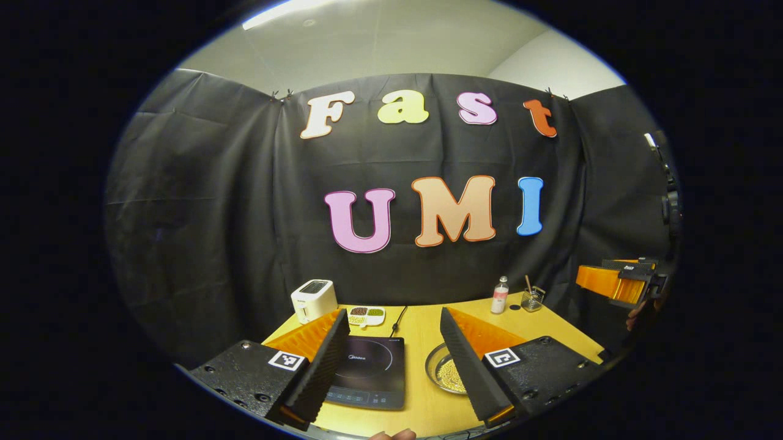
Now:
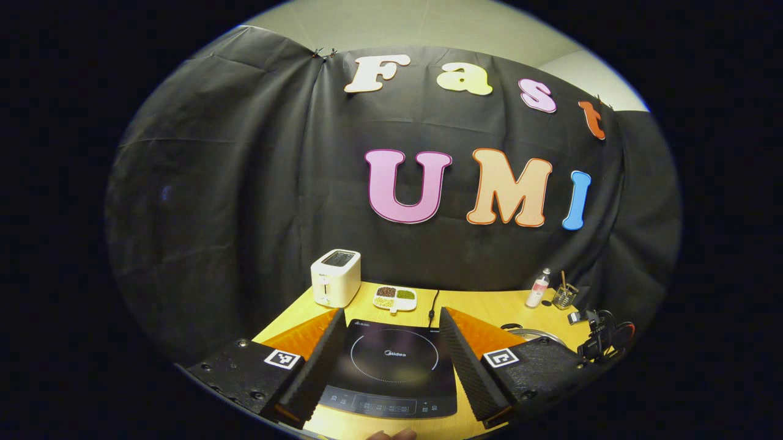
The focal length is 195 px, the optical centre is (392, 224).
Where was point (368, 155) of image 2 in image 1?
[327, 198]
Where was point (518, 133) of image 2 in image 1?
[456, 154]
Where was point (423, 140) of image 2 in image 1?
[370, 178]
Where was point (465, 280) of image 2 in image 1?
[429, 295]
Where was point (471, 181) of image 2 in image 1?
[415, 209]
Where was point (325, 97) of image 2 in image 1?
[286, 144]
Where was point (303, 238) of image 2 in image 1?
[285, 273]
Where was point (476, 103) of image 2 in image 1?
[414, 132]
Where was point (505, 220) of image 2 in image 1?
[453, 239]
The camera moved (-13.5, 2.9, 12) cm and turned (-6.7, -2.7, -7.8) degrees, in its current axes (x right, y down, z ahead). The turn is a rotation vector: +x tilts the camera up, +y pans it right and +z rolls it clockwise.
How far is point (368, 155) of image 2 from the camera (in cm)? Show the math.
Match in image 1: (327, 198)
Lens distortion: too large to triangulate
Depth by eye ≈ 68.5 cm
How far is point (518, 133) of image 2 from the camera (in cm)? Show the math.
Match in image 1: (456, 154)
Lens distortion: too large to triangulate
Depth by eye ≈ 55.5 cm
